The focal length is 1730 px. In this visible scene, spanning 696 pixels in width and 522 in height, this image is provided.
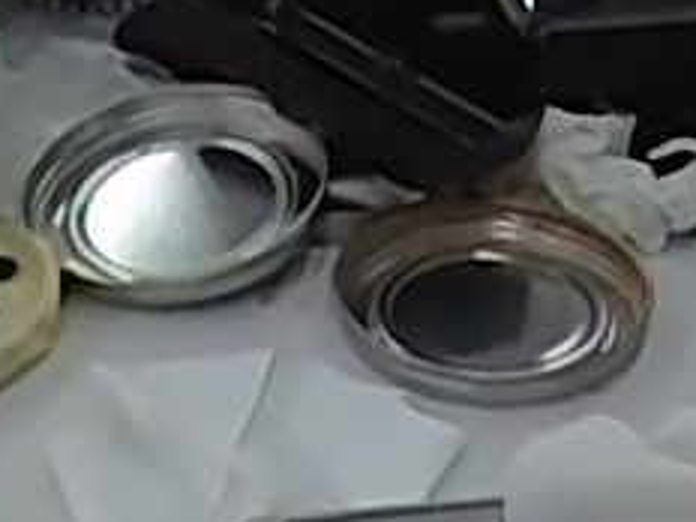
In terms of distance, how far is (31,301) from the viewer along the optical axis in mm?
436

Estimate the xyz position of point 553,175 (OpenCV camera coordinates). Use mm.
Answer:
(56, -23, 469)

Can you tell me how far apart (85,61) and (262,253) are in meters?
0.123

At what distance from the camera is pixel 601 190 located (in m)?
0.465

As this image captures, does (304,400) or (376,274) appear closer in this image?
(304,400)

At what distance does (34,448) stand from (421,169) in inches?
5.31

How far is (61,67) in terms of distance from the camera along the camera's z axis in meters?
0.526

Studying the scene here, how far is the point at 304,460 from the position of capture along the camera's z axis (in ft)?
1.257

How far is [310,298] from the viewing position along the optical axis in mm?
440

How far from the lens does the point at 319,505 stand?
37.3cm

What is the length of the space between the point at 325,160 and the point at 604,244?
0.079m

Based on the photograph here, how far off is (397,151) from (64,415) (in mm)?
128

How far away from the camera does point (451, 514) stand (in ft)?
1.211

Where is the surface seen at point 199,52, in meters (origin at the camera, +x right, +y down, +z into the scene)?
(-0.041, -0.058, 0.499)

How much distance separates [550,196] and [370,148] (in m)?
0.050

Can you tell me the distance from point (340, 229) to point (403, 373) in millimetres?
62

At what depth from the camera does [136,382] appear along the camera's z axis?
40.0cm

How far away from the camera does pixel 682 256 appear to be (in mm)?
463

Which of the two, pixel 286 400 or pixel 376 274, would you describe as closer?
pixel 286 400

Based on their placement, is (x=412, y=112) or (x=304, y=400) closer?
(x=304, y=400)

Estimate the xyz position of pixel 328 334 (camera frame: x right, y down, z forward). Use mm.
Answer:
(-5, 18, 425)
